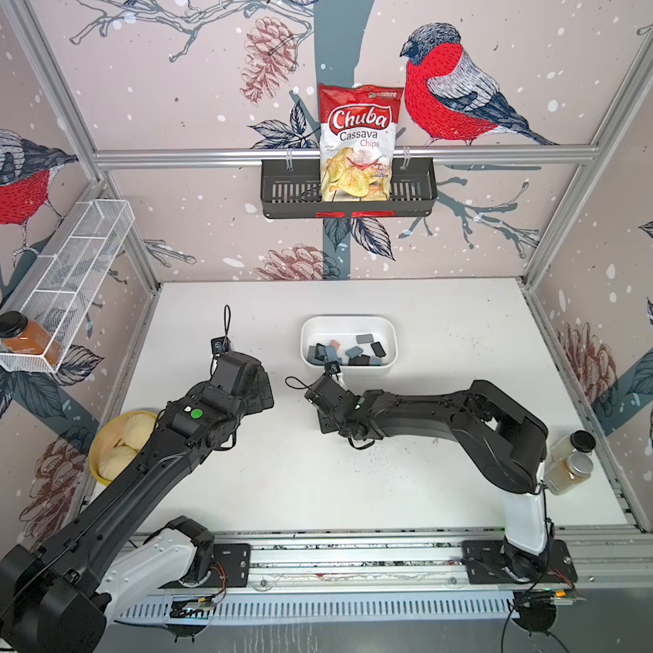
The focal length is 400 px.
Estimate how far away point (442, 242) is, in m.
1.204
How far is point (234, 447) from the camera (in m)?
0.682
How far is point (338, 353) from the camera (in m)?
1.048
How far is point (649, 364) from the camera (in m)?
0.830
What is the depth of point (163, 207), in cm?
109.0
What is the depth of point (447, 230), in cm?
117.0
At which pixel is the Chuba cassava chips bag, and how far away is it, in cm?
(357, 156), 86.7 cm
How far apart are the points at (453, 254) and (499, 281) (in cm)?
16.9
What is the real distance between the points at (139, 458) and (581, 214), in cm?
114.4
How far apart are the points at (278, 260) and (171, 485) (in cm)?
83.2
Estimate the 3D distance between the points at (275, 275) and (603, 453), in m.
0.987
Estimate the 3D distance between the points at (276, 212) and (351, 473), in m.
0.618
